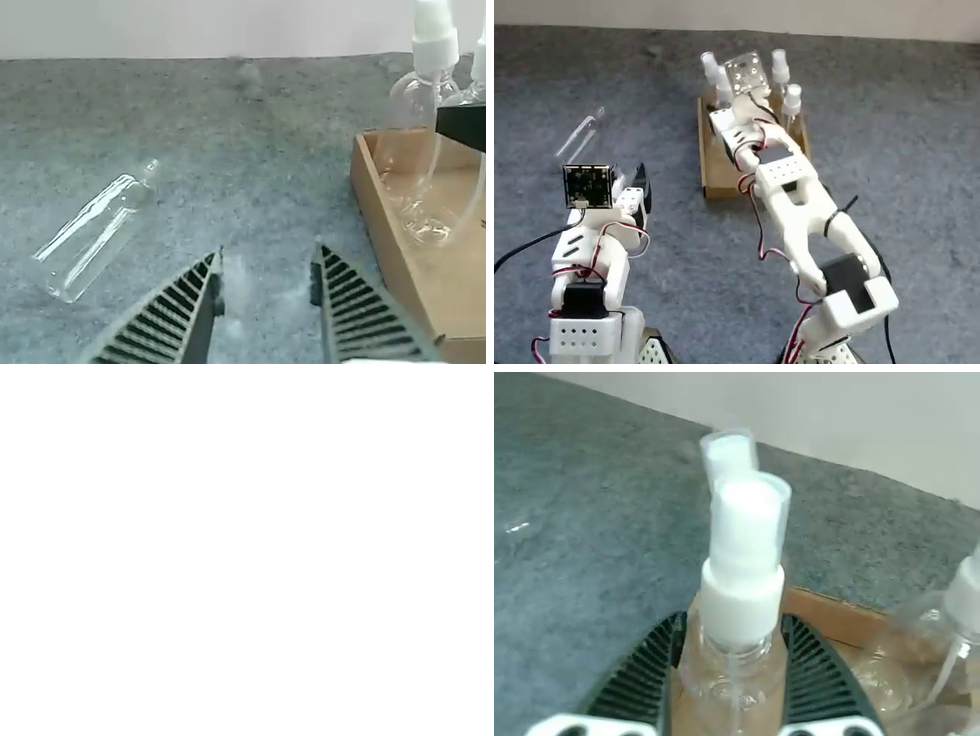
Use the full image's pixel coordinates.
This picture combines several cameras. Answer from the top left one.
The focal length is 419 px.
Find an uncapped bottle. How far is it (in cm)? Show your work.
Location: (94, 239)
Edge pixels: (44, 288), (156, 176)
Size in the image = √((156 - 44)² + (288 - 176)²) = 158 px
Physical size ≈ 11.2 cm
Depth = focal length · physical size / size in the image = 419 · 11.2 / 158 = 29.7 cm
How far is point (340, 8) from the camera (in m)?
0.404
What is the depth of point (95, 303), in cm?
25.6
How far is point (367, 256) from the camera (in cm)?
27.3
